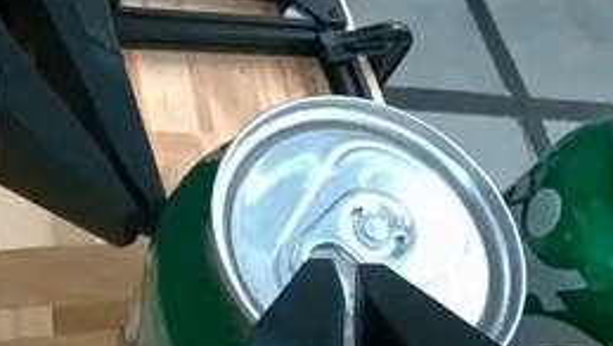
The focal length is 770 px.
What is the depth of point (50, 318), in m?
0.224
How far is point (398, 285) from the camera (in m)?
0.096
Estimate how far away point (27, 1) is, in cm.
16.9
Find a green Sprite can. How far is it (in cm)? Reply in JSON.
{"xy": [344, 186], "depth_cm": 12.7}
